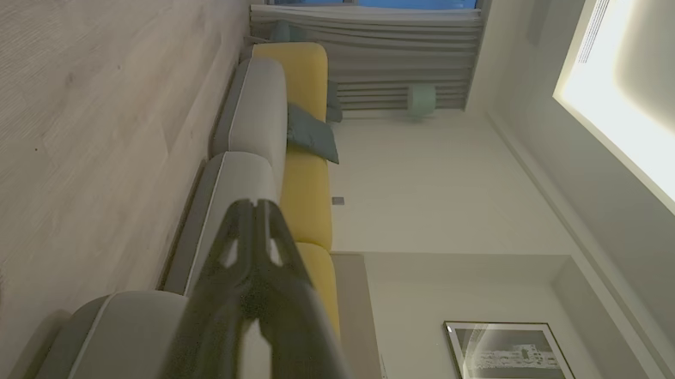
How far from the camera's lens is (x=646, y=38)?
3.249 metres

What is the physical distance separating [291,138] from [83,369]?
2450 millimetres

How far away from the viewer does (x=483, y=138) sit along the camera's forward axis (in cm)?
428.8

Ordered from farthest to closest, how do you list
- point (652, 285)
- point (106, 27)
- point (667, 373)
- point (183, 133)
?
point (652, 285) → point (667, 373) → point (183, 133) → point (106, 27)

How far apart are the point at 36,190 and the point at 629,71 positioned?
3.940 metres

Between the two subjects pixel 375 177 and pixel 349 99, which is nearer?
pixel 375 177

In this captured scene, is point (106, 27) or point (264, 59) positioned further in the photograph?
point (264, 59)

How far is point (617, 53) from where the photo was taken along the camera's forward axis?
3512 millimetres

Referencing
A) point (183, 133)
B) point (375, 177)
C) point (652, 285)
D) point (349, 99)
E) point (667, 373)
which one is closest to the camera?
point (183, 133)

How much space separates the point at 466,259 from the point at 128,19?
8.670 ft

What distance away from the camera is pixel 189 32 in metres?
1.780

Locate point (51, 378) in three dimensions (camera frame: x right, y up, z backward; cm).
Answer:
(-47.8, -32.3, -64.5)

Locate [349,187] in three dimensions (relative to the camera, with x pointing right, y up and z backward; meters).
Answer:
(0.088, 0.021, -3.533)

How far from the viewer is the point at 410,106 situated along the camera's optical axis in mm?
4301

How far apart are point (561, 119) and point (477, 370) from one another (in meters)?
2.201

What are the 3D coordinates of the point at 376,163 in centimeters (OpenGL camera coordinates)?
(32.9, 23.8, -383.0)

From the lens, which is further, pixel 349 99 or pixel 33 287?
pixel 349 99

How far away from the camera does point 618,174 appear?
127.41 inches

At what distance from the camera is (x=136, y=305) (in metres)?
0.774

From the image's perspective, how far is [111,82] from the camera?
1016mm

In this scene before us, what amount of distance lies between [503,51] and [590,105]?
3.497 feet

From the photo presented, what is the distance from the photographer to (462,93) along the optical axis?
4.459 m

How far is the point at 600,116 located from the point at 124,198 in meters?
3.540
